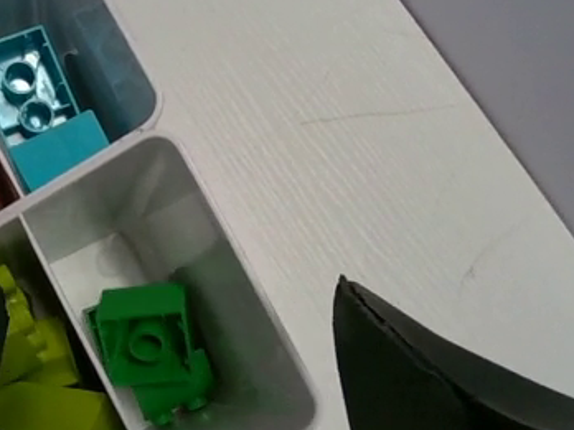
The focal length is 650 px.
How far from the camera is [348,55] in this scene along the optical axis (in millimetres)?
369

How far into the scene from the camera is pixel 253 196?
0.332 m

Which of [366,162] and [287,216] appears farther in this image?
[366,162]

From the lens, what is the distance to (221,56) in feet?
1.133

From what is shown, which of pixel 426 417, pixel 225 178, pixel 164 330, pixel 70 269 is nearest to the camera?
pixel 426 417

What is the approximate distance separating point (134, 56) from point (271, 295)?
16.6cm

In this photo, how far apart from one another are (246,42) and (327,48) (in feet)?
0.152

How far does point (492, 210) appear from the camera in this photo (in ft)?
1.224

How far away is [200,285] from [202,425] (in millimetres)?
51

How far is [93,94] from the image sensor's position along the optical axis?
243 millimetres

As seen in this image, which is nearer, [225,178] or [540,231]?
[225,178]

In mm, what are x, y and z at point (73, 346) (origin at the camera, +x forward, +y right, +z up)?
(225, -77, -48)

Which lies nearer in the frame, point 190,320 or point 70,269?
point 190,320

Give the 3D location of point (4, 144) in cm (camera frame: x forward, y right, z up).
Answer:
(19.5, -9.0, 2.3)

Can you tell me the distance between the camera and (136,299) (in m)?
0.210

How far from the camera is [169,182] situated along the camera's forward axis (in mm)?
198

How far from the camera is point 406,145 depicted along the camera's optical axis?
0.366 m

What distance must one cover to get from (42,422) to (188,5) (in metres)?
0.235

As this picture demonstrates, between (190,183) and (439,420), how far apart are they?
0.111 meters

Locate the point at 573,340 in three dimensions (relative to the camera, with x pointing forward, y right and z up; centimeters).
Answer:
(36.9, 15.2, -6.8)

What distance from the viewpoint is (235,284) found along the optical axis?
19.0 centimetres

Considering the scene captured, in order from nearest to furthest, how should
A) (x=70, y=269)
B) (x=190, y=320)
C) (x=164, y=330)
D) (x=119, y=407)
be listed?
(x=119, y=407)
(x=164, y=330)
(x=190, y=320)
(x=70, y=269)

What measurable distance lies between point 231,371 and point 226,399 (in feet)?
0.047
